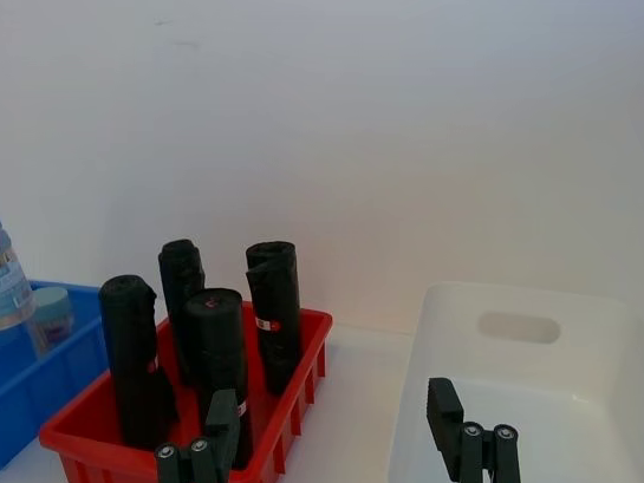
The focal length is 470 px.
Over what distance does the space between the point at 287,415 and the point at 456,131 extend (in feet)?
1.09

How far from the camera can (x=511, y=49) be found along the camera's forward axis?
452mm

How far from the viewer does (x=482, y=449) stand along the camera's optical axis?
0.14 meters

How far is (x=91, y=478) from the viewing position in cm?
35.0

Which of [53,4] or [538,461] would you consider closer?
[538,461]

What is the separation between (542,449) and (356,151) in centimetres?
35.2

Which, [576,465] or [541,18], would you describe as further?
[541,18]

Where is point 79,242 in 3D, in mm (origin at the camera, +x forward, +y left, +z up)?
(706, 369, -2)

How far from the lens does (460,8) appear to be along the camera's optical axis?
45.2 cm

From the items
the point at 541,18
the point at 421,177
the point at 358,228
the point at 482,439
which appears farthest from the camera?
the point at 358,228

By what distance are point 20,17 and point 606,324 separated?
75.9 centimetres

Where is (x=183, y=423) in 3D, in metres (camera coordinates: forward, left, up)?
(0.449, 0.135, -0.178)

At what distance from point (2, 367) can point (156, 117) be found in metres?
0.35

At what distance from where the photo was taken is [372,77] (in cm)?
49.9

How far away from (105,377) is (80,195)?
361 mm

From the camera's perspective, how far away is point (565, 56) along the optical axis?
1.448 ft

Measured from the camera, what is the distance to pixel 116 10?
553mm

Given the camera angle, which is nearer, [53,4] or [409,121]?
[409,121]

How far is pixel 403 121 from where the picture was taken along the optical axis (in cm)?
50.7

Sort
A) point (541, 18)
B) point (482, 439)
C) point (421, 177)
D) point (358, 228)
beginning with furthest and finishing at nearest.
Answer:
1. point (358, 228)
2. point (421, 177)
3. point (541, 18)
4. point (482, 439)

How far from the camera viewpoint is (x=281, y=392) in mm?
475

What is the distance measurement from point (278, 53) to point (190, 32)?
0.11m

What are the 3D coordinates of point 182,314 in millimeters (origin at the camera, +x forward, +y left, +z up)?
(344, 104, -55)
